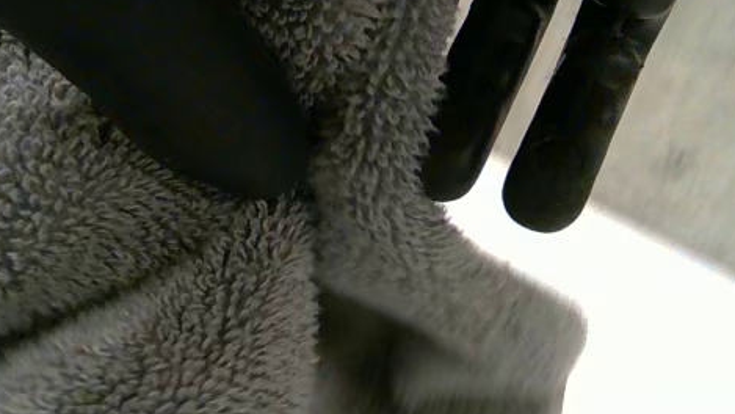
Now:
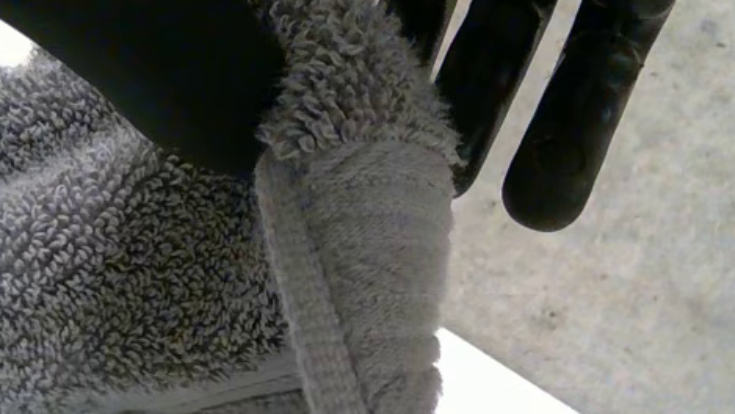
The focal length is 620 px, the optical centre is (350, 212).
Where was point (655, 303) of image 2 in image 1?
out of view
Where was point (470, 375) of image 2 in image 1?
[589, 230]
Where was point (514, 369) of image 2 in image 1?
[634, 223]
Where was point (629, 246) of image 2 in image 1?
out of view
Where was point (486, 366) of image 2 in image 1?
[603, 220]
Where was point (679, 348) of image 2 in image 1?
out of view
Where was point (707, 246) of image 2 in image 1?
out of view
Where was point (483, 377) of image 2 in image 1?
[602, 232]
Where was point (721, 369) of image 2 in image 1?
out of view
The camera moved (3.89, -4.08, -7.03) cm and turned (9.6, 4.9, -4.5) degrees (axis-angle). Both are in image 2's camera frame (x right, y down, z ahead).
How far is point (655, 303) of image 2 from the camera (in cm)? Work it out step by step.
Match in image 1: out of view, so can't triangulate
Depth ≈ 61.7 cm
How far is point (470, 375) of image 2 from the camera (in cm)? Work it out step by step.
Match in image 1: (589, 230)
Lens distortion: small
Without the rotation = (589, 230) rotated by (-9.6, -4.9, 4.5) degrees = (528, 350)
Shift in x = 528 − 470 = 58 px
Pixels from centre = 528 − 350 = 178 px
Depth = (focal length × move right − pixels from centre × move ahead) ÷ shift = (620 × 3.89 − 178 × (-7.03)) ÷ 58 = (2411.8 − (-1251.34)) ÷ 58 = 3663.14 ÷ 58 = 63.2 cm
